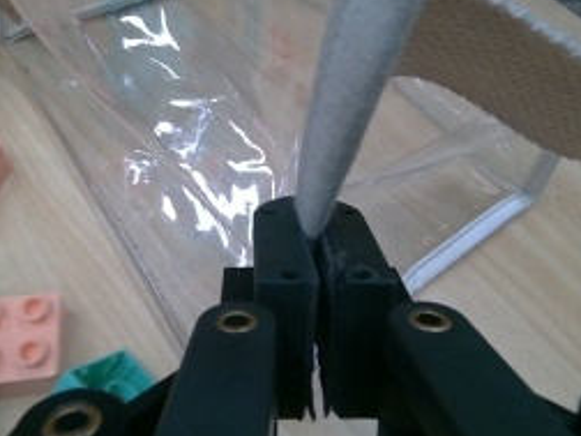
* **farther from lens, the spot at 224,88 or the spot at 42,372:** The spot at 224,88
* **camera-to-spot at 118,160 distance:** 24.2 cm
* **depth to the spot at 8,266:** 20.3 cm
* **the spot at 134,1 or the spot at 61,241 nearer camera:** The spot at 61,241
